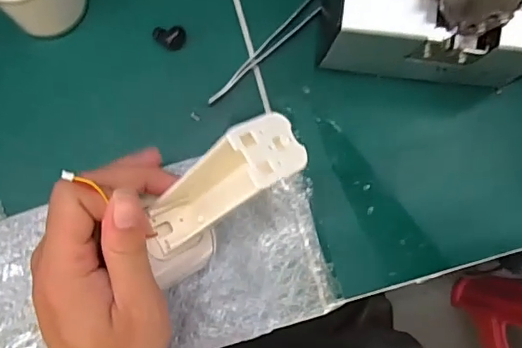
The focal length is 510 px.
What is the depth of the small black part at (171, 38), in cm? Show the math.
Edge pixels: (152, 37), (187, 37)
True size: about 2.3 cm
Size in the image = 187 - 152 = 35 px
Depth = focal length * true size / size in the image = 510 * 2.3 / 35 = 33.5 cm
